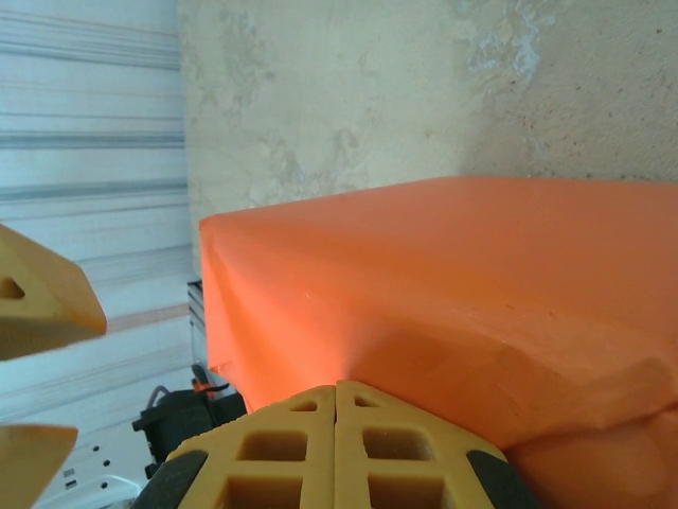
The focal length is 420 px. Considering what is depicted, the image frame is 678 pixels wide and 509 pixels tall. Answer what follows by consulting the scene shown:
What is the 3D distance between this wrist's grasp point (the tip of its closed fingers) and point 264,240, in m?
0.047

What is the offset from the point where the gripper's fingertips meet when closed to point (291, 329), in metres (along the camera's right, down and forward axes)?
(-0.012, -0.014, 0.012)

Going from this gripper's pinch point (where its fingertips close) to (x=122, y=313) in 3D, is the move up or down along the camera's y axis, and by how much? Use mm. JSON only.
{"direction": "down", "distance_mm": 69}

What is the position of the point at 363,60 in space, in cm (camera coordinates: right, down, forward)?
(1.9, -13.4, 29.3)

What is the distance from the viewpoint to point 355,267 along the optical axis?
89 millimetres

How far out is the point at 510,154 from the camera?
21.7 centimetres

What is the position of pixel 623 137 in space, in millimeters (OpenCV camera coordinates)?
(121, -48, 174)

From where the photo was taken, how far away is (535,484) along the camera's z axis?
6.4 centimetres

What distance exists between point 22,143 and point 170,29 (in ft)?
0.844

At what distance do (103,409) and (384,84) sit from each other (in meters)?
0.745

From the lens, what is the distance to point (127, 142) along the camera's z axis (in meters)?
0.619

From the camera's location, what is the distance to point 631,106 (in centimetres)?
17.0

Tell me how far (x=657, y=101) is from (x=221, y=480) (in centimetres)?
19.9

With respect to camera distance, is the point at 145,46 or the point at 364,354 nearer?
the point at 364,354

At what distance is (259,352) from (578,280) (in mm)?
87

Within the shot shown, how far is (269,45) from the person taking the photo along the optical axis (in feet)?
1.283

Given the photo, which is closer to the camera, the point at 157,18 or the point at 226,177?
the point at 226,177

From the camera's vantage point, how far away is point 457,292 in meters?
0.072

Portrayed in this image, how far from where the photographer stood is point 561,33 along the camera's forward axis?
0.613 feet

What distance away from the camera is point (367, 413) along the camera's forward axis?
76 mm

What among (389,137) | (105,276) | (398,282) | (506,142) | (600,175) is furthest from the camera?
(105,276)

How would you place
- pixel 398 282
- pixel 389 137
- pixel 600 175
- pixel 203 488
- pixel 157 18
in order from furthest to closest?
pixel 157 18
pixel 389 137
pixel 600 175
pixel 398 282
pixel 203 488

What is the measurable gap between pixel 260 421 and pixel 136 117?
65.4 centimetres

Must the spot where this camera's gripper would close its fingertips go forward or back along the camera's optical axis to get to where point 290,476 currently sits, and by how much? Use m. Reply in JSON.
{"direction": "back", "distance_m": 0.035}

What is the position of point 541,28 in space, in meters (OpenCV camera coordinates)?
(0.096, -0.105, 0.194)

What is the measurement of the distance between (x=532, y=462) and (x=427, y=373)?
0.020 metres

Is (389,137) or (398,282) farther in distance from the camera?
(389,137)
